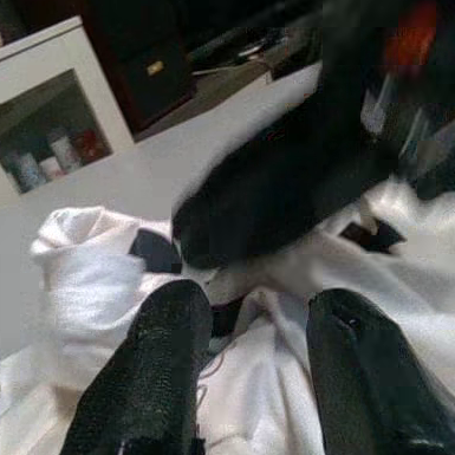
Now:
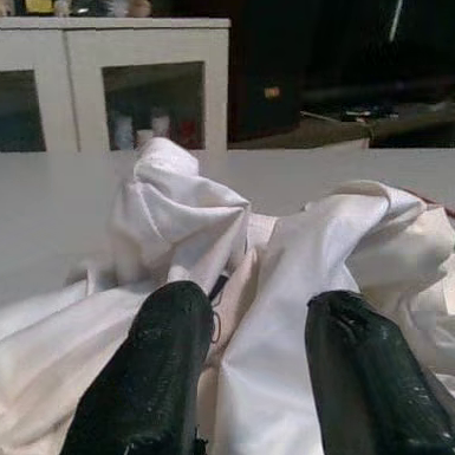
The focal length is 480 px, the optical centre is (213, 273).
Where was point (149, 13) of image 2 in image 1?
[0, 42]
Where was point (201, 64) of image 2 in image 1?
[71, 72]
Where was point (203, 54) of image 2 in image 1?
[69, 62]
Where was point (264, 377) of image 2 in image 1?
hidden
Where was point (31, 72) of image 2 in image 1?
out of view
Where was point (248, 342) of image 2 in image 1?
hidden
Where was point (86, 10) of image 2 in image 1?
out of view
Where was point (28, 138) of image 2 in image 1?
out of view
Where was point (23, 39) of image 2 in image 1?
out of view
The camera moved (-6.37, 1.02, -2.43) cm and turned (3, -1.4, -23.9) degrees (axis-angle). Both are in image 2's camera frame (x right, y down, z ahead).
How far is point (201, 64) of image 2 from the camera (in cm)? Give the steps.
Match in image 1: (71, 72)
Lens distortion: small
With the camera's turn undone = (71, 72) rotated by (-3, 1.4, 23.9) degrees = (172, 65)
Shift in x = 172 - 201 = -29 px
Pixels from centre = 172 - 213 = -41 px
Depth = (focal length × move right - pixels from centre × move ahead) / shift = (480 × (-6.37) - (-41) × (-2.43)) / (-29) = (-3057.6 - 99.63) / (-29) = -3157.23 / (-29) = 108.9 cm
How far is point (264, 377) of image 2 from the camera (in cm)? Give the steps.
Match in image 1: hidden, so can't triangulate
Depth by eye ≈ 19.9 cm
